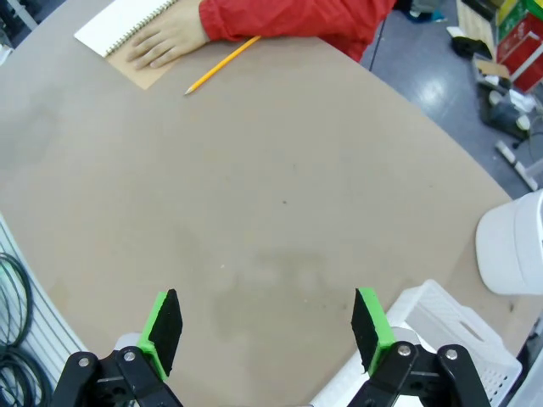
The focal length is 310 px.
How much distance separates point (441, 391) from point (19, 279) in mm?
755

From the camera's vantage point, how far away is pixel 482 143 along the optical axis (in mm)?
1360

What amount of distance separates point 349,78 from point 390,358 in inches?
17.31

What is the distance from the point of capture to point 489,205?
392 mm

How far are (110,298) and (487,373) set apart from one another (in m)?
0.538

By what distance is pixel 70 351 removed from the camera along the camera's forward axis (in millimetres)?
477

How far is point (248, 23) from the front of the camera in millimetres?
410

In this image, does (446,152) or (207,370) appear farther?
(446,152)

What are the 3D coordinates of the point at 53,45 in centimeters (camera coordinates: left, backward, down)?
(47.1, -47.8, -35.6)

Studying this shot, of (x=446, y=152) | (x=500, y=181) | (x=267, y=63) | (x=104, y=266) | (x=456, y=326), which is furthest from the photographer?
(x=500, y=181)

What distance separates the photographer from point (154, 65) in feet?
1.442

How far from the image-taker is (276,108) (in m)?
0.426

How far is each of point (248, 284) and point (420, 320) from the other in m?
0.231

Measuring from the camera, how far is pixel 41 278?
0.374 m

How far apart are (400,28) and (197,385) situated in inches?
78.10

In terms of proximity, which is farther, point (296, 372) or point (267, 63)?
point (267, 63)

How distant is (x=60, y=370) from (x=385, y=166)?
0.715 metres

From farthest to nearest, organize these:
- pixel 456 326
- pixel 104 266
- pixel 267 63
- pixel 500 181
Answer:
pixel 500 181 > pixel 267 63 > pixel 104 266 > pixel 456 326

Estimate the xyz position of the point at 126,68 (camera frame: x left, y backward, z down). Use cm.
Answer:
(24.7, -44.9, -24.2)

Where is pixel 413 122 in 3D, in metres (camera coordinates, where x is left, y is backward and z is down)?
(-0.214, -0.421, -0.133)

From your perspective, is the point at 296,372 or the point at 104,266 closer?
the point at 296,372

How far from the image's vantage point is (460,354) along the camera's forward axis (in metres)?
0.081

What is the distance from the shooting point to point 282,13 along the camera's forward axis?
1.313ft
